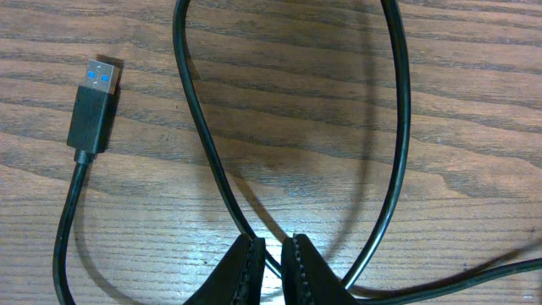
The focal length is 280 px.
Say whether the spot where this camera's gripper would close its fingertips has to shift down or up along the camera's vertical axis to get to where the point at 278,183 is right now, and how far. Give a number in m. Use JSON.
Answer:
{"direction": "up", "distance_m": 0.019}

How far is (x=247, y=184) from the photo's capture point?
0.430ft

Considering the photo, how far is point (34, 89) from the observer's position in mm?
123

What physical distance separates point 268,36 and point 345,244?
0.348ft

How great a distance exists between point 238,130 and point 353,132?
5.4cm

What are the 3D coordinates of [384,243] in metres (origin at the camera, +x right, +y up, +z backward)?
(0.056, -0.045, -0.137)

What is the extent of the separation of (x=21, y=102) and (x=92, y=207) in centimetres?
5.7

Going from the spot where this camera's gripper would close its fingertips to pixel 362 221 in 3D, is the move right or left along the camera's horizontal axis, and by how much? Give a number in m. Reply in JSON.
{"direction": "right", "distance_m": 0.045}

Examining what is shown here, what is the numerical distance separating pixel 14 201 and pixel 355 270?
0.538 ft

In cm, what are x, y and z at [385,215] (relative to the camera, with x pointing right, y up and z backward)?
(4.9, -2.8, -12.1)

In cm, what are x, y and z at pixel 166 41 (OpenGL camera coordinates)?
(-4.8, 5.0, -12.3)

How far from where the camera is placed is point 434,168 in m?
0.13

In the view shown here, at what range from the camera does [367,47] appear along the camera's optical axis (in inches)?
5.00

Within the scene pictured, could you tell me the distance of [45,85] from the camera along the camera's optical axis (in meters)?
0.12

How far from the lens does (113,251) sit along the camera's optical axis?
5.19 inches

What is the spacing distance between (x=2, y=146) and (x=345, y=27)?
0.17 meters

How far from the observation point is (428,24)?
0.13 metres

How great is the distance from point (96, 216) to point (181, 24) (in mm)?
98

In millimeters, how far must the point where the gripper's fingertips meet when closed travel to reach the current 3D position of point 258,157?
48

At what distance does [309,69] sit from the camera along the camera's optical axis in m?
0.13

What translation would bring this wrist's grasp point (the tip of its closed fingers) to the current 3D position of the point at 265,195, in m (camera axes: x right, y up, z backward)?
(-0.003, 0.013, -0.037)

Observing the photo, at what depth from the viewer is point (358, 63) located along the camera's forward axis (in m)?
0.13
